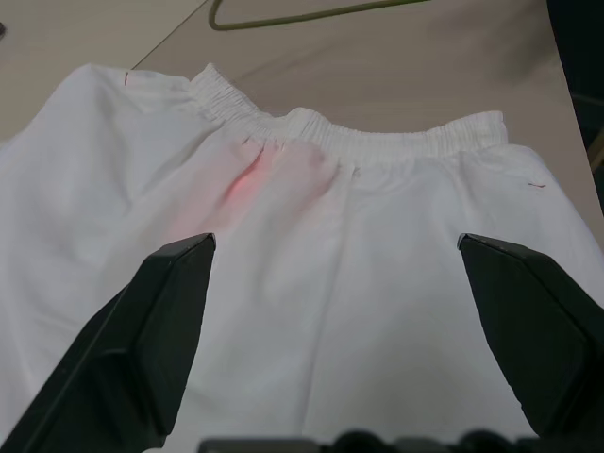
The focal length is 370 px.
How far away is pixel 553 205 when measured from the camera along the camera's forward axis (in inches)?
7.35

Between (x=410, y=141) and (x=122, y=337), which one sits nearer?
(x=122, y=337)

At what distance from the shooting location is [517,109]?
0.277 metres

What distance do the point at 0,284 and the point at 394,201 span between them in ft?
0.692

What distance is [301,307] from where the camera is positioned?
18.0 centimetres

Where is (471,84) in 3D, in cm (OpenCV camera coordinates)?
(13.8, -11.7, 30.1)

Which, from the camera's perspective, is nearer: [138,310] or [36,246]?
[138,310]

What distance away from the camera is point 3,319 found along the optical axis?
0.169 m

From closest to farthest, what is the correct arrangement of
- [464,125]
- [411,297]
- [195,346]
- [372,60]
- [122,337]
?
[122,337] < [195,346] < [411,297] < [464,125] < [372,60]

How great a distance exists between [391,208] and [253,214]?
3.12 inches

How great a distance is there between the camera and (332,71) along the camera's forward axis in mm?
328

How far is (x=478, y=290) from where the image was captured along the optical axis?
0.313 ft

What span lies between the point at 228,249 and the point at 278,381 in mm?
73

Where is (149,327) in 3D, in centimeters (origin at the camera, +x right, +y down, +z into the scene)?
(-2.6, 1.7, 6.4)

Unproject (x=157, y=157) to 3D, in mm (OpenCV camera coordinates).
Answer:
(-98, -48, 252)

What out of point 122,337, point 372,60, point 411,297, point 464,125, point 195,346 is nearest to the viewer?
point 122,337

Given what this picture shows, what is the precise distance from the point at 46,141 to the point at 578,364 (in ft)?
0.972

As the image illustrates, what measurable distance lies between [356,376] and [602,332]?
112mm

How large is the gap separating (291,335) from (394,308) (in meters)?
0.050

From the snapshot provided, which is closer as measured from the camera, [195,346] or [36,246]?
[195,346]

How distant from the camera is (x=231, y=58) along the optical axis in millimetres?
356

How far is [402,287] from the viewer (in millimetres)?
183

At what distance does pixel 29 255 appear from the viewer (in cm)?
19.8
